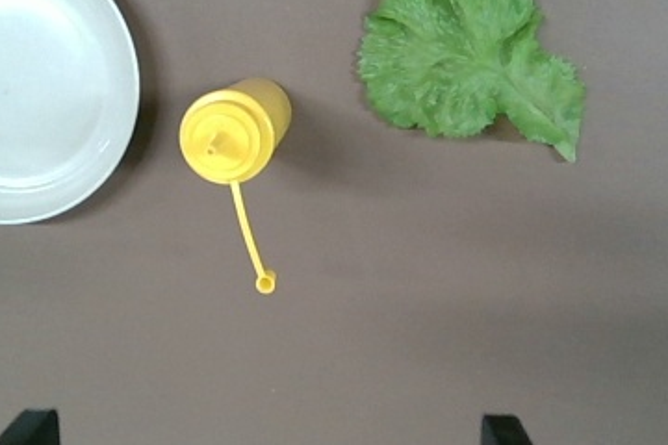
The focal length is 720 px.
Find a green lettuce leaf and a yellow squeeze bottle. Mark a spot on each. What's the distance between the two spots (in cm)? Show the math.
Green lettuce leaf: pixel (449, 60), depth ≈ 47.5 cm
Yellow squeeze bottle: pixel (234, 128), depth ≈ 34.7 cm
Offset in the image plane ≈ 13.7 cm
Depth offset = 47.5 - 34.7 = 12.8 cm
Straight-line distance = √(offset in the image plane² + depth offset²) = √(13.7² + 12.8²) = 18.7 cm
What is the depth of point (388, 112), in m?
0.49
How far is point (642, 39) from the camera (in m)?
0.48
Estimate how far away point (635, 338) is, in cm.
51.7
